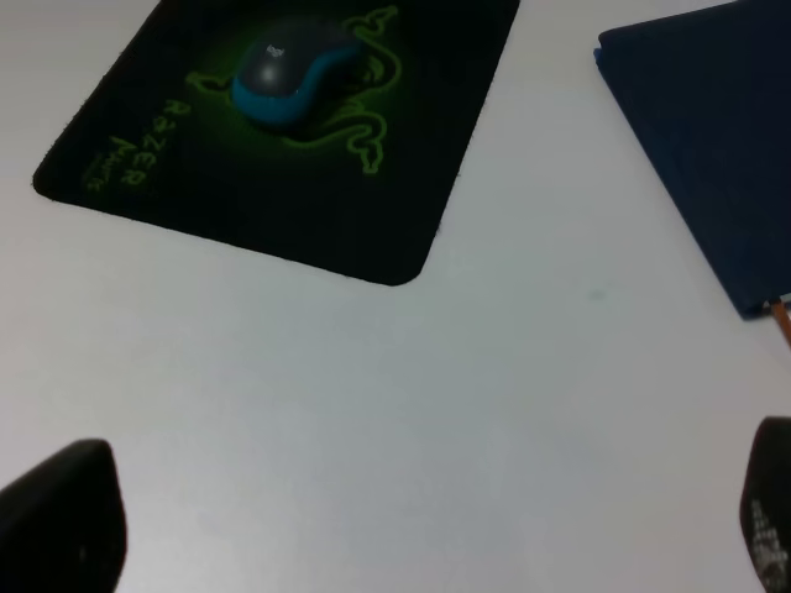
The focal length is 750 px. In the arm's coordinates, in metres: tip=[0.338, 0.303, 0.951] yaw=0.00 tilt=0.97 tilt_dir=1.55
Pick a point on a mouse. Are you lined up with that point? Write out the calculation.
Mouse: pixel (284, 71)
Going straight down, the gripper lands: below the image
Error right in the image ≈ -0.067 m
Error up in the image ≈ 0.316 m
Image right, in the arm's axes = (cos(yaw), sin(yaw)) = (cos(0.00), sin(0.00)) = (1.000, 0.000)
Image up, in the arm's axes = (-sin(yaw), cos(yaw)) = (0.000, 1.000)
Move = error right * image right + error up * image up = -0.067 * (1.000, 0.000) + 0.316 * (0.000, 1.000) = (-0.067, 0.316) m
Goal = tip + move = (0.338, 0.303) + (-0.067, 0.316) = (0.271, 0.619) m
Distance to move = sqrt((-0.067)^2 + 0.316^2) = 0.323 m
Lined up (within 0.02 m)? 0.323 >= 0.02, so no
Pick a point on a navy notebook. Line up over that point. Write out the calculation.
Navy notebook: pixel (698, 80)
Going straight down, the gripper lands: below the image
Error right in the image ≈ 0.183 m
Error up in the image ≈ 0.315 m
Image right, in the arm's axes = (cos(yaw), sin(yaw)) = (cos(0.00), sin(0.00)) = (1.000, 0.000)
Image up, in the arm's axes = (-sin(yaw), cos(yaw)) = (0.000, 1.000)
Move = error right * image right + error up * image up = 0.183 * (1.000, 0.000) + 0.315 * (0.000, 1.000) = (0.183, 0.315) m
Goal = tip + move = (0.338, 0.303) + (0.183, 0.315) = (0.521, 0.618) m
Distance to move = sqrt(0.183^2 + 0.315^2) = 0.364 m
Already lined up (within 0.02 m)? 0.364 >= 0.02, so no
